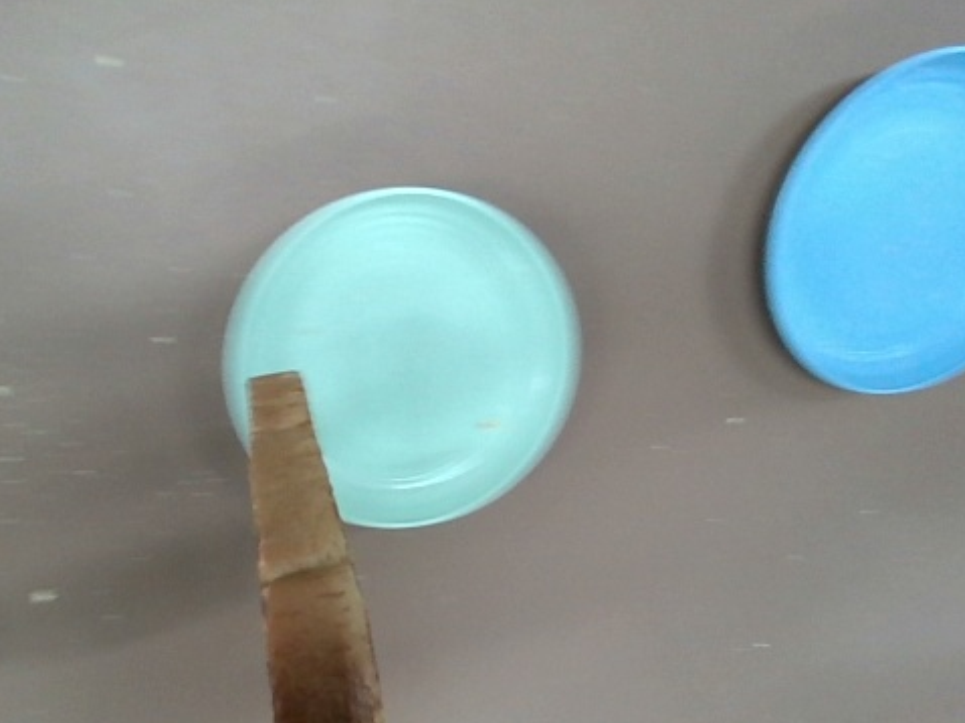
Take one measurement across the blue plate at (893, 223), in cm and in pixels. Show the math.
Real span ≈ 19.2 cm
Edge pixels: (891, 67), (891, 392)
Span in pixels = 392 - 67 = 325 px
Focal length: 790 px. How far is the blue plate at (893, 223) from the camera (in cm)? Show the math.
Depth = focal length · real span / span in pixels = 790 · 19.2 / 325 = 46.7 cm
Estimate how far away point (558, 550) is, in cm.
53.8
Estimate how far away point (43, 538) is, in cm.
47.9
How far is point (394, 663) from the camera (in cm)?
55.4
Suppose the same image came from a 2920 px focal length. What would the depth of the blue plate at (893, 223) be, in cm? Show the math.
Depth = focal length · real span / span in pixels = 2920 · 19.2 / 325 = 172.5 cm
